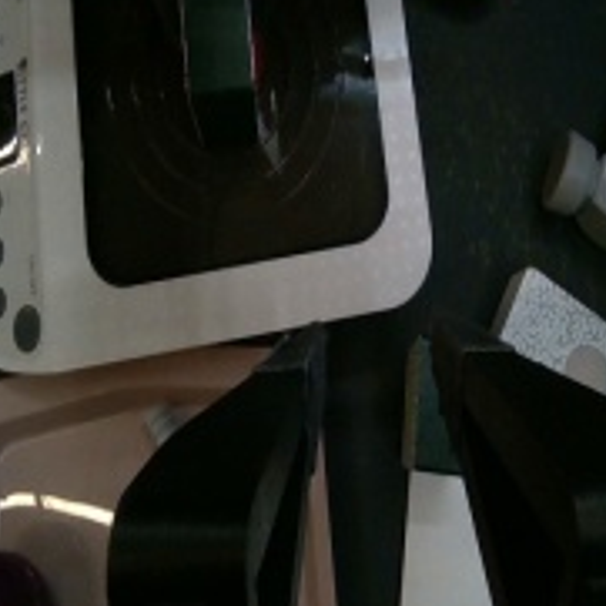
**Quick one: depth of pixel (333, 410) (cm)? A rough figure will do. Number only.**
24

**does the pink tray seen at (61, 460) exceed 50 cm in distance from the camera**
no

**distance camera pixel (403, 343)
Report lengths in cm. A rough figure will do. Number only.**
24

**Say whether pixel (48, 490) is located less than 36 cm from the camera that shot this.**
yes

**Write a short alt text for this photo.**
A dim close-up from a robot gripper with two black fingers, above a dark surface holding a cooktop, a tray and a few small items.

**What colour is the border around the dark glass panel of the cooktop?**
The border is white.

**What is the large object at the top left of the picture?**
It looks like a portable electric cooktop with a dark glass surface and buttons along one side.

